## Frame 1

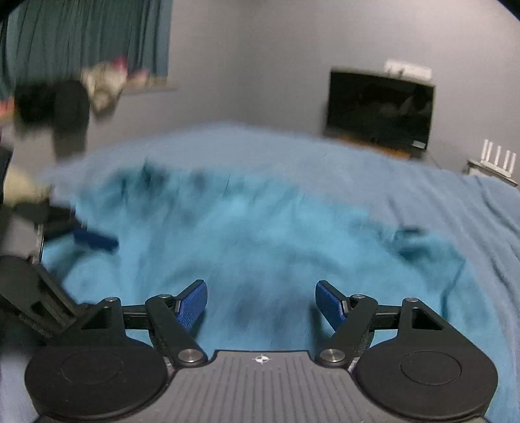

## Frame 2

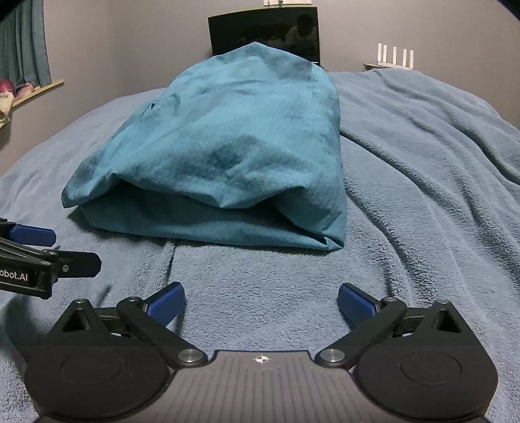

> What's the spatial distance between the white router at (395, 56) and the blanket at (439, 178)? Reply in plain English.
Measured point to point, the white router at (395, 56) and the blanket at (439, 178) are 1740 mm apart.
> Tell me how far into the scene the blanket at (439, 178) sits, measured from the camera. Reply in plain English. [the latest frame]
The camera is separated from the blanket at (439, 178) by 215 mm.
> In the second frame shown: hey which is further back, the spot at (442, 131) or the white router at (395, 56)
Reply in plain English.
Of the spot at (442, 131) and the white router at (395, 56), the one farther from the camera is the white router at (395, 56).
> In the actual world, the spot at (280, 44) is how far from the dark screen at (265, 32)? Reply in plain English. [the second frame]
The real-world distance between the spot at (280, 44) and the dark screen at (265, 32) is approximately 137 mm.
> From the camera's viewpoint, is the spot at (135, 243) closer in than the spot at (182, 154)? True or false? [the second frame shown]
false
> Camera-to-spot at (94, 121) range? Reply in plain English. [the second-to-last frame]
The spot at (94, 121) sits 1251 mm from the camera.
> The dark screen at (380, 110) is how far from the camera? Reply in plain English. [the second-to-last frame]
The distance from the camera to the dark screen at (380, 110) is 1291 mm.
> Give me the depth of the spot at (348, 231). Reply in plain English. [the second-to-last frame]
The scene depth at the spot at (348, 231) is 279 mm.
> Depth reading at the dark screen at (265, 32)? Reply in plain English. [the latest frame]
The dark screen at (265, 32) lies at roughly 1232 mm from the camera.
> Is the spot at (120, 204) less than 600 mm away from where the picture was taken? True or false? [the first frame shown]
true
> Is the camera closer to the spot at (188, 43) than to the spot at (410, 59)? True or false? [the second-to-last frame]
false
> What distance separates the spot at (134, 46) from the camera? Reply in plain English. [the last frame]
Along the camera's viewing axis, the spot at (134, 46) is 1502 mm out.
